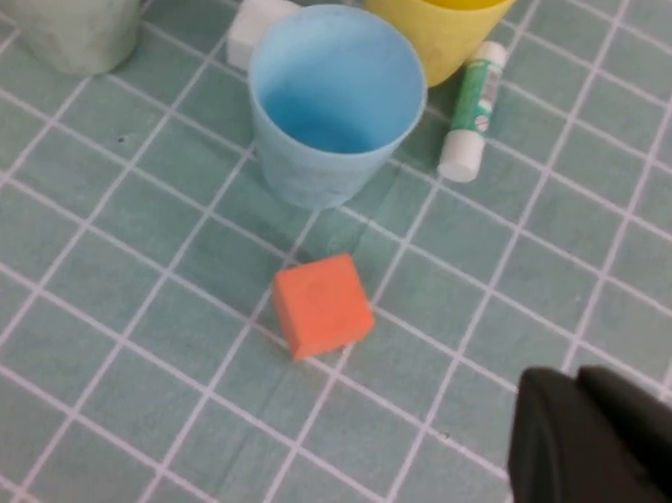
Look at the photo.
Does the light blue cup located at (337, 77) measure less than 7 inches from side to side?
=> Yes.
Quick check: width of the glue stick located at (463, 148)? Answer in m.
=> 0.018 meters.
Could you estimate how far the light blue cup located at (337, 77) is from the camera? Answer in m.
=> 0.382 meters.
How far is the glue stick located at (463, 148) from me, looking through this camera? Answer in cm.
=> 40.3 centimeters.
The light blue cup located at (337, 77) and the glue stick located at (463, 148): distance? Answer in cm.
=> 8.0 centimeters.
